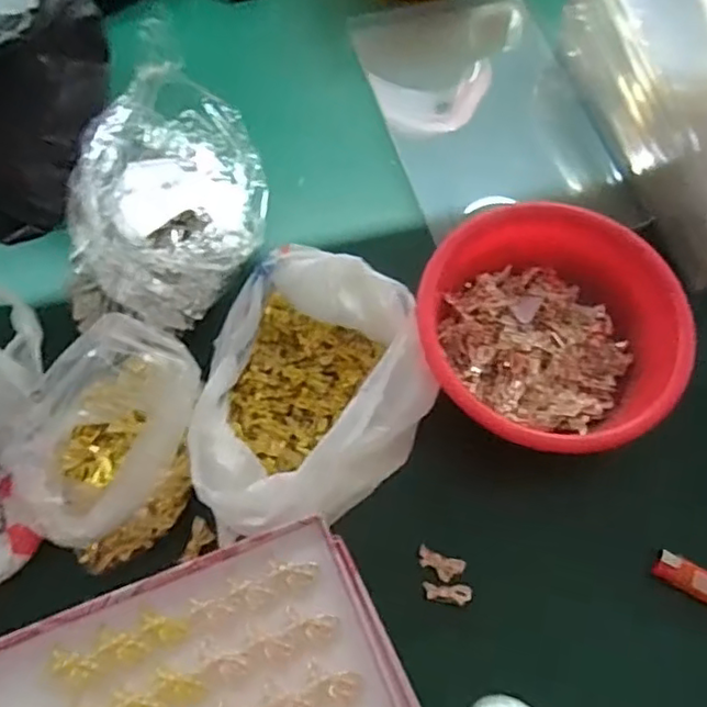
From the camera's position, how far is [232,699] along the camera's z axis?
1.264ft

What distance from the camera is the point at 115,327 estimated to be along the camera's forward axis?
449mm

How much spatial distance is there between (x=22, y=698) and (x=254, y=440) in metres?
0.206

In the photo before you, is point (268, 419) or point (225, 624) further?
point (268, 419)

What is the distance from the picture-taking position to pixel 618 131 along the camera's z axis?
62.0 centimetres

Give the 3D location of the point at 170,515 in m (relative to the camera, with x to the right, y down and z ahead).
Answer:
(-0.126, 0.112, 0.471)

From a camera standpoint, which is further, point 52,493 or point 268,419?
point 268,419

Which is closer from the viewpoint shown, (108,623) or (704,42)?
(108,623)

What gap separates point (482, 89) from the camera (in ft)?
2.830

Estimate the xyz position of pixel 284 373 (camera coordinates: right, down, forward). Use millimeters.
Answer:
(-52, 16, 520)

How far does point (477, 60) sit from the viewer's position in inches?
30.88

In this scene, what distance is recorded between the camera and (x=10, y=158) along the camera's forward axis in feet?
1.730

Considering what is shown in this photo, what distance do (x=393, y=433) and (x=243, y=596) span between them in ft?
0.480

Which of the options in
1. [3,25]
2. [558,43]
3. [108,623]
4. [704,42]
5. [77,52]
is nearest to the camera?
[108,623]

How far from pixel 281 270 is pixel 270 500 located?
0.170 m

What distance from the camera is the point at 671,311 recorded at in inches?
19.43

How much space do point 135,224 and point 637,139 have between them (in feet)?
1.435

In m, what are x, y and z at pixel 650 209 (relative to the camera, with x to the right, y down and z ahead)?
(0.257, -0.125, 0.589)

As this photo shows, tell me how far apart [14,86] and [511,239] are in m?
0.392

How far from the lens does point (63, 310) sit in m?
0.532

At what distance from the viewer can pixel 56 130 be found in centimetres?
53.3

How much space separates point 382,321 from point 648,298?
0.198m

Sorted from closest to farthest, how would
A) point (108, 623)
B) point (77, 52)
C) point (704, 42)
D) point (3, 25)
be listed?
1. point (108, 623)
2. point (3, 25)
3. point (77, 52)
4. point (704, 42)
